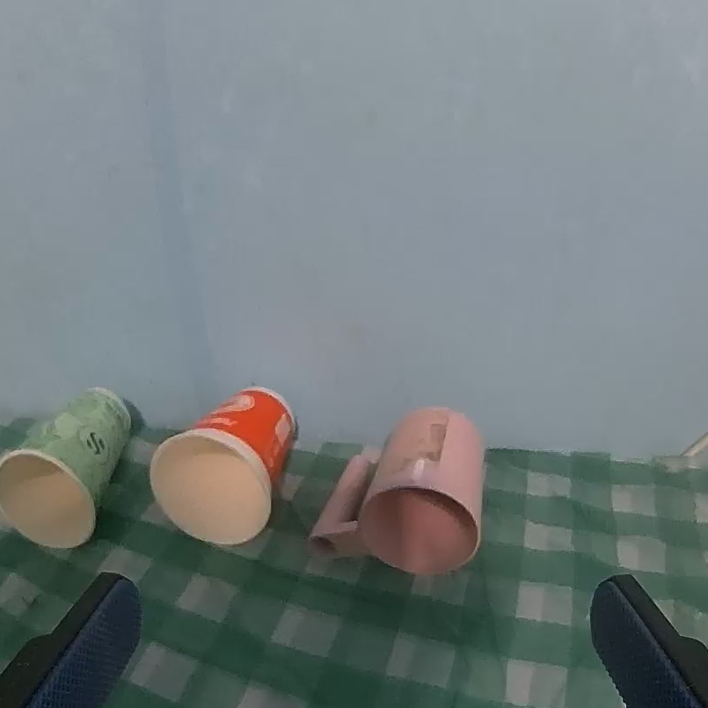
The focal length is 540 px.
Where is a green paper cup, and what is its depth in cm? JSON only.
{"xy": [49, 483], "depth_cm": 37.8}
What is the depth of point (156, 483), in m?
0.352
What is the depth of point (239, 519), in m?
0.369
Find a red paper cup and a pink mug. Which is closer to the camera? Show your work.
Red paper cup: pixel (215, 475), depth ≈ 38.8 cm
Pink mug: pixel (412, 511), depth ≈ 35.0 cm
Comparison: 35.0 < 38.8
Answer: pink mug
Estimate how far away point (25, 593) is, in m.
0.320
